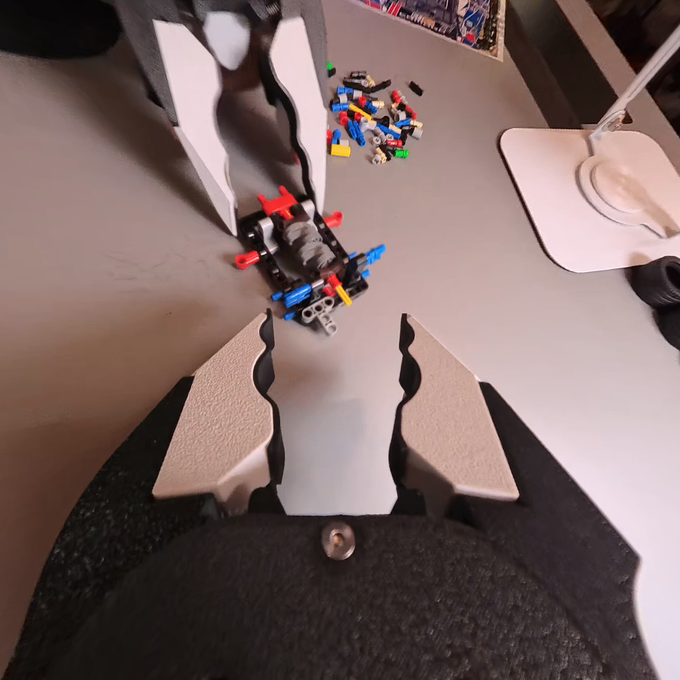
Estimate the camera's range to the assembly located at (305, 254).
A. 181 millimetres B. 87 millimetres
A

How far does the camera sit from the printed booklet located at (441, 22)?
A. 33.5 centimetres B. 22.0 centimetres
A

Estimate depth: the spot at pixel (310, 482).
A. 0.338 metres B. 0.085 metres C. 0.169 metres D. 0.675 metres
C

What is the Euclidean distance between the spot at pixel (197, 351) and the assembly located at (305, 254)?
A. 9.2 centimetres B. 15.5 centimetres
A

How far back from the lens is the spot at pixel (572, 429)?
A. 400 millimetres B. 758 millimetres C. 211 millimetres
C

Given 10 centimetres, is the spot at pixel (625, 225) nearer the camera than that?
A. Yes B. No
B

